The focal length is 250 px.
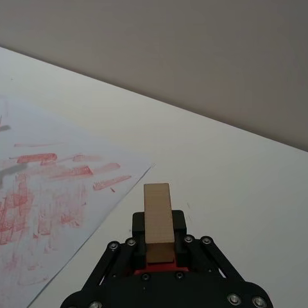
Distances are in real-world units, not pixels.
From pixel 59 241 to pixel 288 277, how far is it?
0.185 meters

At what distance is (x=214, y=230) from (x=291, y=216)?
83 millimetres

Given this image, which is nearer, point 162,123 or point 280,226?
point 280,226

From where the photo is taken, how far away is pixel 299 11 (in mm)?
279

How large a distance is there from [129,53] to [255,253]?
32.6 centimetres

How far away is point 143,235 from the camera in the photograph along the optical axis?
0.151m

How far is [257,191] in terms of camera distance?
0.266m

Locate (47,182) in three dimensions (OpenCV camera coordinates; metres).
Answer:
(-0.107, 0.028, 0.251)

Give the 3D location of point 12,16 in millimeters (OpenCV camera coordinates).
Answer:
(-263, -254, 462)

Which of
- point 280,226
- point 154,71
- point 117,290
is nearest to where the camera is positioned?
point 117,290

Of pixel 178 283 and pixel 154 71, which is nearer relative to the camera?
pixel 178 283

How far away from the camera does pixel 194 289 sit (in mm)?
101

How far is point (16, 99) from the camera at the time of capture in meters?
0.362

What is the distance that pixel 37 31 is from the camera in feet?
1.487

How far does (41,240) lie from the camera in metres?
0.202

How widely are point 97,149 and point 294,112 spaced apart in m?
0.259

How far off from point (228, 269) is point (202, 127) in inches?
9.55

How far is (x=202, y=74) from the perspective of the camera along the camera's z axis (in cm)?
36.0

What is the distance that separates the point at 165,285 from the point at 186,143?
8.90 inches

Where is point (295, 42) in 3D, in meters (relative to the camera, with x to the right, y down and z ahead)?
(0.166, -0.132, 0.295)

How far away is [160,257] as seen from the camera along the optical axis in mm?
149

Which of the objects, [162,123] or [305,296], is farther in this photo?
[162,123]

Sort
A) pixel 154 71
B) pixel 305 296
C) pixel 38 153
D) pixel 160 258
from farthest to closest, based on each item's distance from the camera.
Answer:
pixel 154 71 → pixel 38 153 → pixel 305 296 → pixel 160 258
